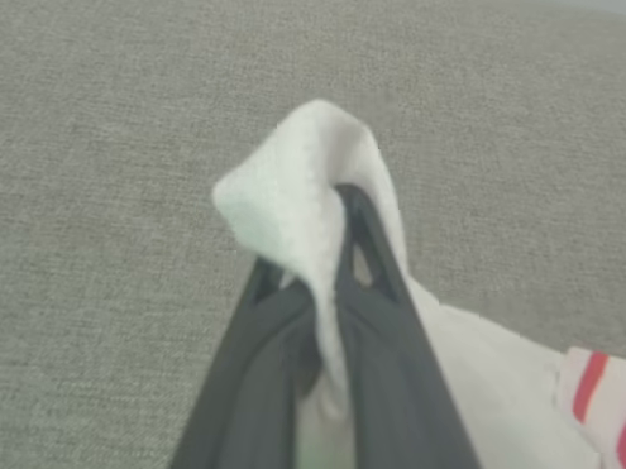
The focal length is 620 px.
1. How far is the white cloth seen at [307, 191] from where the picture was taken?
8.3 centimeters
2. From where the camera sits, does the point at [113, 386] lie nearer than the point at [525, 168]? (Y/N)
Y
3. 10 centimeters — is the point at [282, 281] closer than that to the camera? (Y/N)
Y
